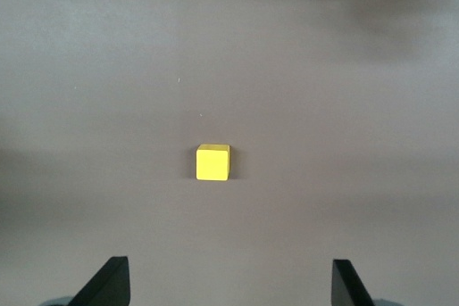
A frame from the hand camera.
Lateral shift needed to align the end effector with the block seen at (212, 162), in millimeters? Left 54 mm
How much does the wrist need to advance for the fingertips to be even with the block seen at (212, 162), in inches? 15.1 in
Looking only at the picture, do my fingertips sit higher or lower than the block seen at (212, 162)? Lower
